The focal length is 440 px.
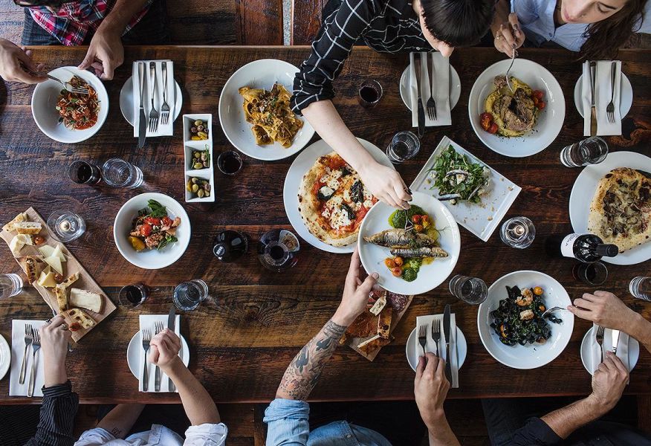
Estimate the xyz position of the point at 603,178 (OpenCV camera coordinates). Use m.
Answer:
(1.47, -0.23, 2.32)

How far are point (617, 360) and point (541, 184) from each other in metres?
0.99

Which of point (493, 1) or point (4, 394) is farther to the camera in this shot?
point (4, 394)

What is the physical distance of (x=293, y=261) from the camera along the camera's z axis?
7.54 ft

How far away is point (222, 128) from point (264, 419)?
1499 mm

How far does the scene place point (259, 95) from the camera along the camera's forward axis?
2.27 meters

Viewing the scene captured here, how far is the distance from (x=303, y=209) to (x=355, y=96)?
2.18 feet

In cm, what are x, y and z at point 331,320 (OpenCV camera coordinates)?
(3, 49, 219)

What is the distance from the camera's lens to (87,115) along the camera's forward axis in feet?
7.48

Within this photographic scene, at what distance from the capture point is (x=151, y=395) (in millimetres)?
2275

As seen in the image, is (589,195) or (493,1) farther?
(589,195)

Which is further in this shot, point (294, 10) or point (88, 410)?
point (88, 410)

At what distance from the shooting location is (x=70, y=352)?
228cm

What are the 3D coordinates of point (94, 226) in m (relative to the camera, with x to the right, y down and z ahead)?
(-1.22, 0.02, 2.30)

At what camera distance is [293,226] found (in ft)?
7.48

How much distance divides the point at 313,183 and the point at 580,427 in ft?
6.50

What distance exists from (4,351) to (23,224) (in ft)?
2.16

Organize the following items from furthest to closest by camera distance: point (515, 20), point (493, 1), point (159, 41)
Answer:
point (159, 41) → point (515, 20) → point (493, 1)

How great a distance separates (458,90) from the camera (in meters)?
2.29

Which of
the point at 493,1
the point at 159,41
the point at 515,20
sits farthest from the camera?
the point at 159,41

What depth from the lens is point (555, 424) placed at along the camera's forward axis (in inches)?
91.4

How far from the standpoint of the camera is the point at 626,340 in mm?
2283

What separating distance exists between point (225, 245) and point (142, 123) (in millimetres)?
767
